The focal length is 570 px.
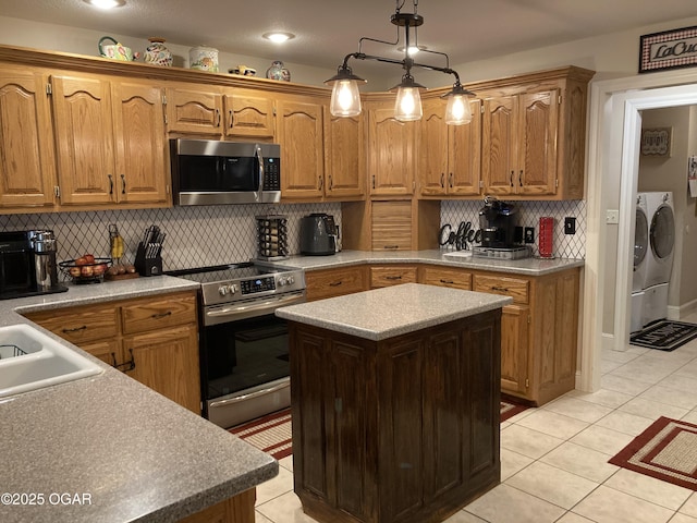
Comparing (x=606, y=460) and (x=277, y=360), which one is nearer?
(x=606, y=460)

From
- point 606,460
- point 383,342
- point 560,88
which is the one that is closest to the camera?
point 383,342

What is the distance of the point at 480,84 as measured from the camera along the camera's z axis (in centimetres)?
411

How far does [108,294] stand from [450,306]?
1.85 m

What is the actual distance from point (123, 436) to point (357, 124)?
3694mm

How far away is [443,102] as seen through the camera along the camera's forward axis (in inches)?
174

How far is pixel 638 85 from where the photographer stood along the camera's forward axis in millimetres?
3660

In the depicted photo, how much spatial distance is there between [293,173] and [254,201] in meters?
0.43

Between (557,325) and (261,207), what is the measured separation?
2.34 meters

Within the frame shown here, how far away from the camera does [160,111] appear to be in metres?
3.52

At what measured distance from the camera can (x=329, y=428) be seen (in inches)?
95.3

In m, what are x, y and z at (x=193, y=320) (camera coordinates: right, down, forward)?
(-0.93, 0.36, 3.42)

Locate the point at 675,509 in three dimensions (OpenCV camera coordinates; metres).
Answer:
(1.50, 1.13, 2.59)

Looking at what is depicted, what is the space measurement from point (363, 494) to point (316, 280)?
1.94m

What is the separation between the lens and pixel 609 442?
129 inches

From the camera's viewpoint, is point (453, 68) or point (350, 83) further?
point (453, 68)

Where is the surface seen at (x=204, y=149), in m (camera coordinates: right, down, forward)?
(-0.93, -0.72, 3.65)

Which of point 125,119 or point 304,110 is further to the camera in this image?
point 304,110

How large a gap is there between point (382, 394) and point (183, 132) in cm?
227

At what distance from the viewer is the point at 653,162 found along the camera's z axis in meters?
6.12

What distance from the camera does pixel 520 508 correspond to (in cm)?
262

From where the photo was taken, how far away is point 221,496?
110cm

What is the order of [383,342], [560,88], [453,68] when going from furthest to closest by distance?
[453,68], [560,88], [383,342]
